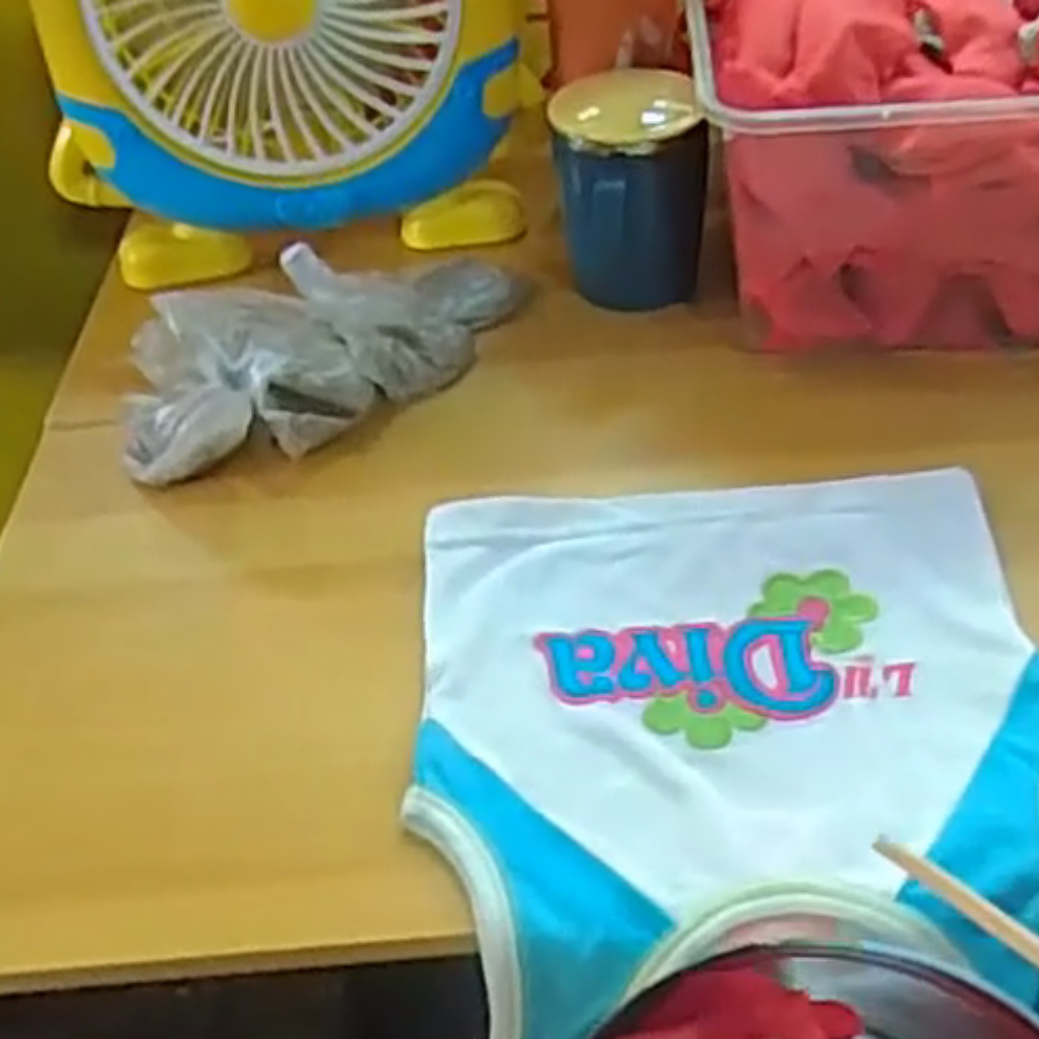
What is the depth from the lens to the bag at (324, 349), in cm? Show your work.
Edges: (124, 433), (523, 282)
True size across the line of sight ≈ 21.0 cm
Size in the image = sqrt((523 - 124)^2 + (433 - 282)^2) = 427 px
Focal length ≈ 1320 px
Distance from the camera = focal length * true size / size in the image = 1320 * 21.0 / 427 = 64.9 cm
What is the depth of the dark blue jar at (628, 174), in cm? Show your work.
Edges: (623, 67), (656, 309)
True size across the line of sight ≈ 12.6 cm
Size in the image = sqrt((656 - 623)^2 + (309 - 67)^2) = 244 px
Distance from the camera = focal length * true size / size in the image = 1320 * 12.6 / 244 = 68.2 cm
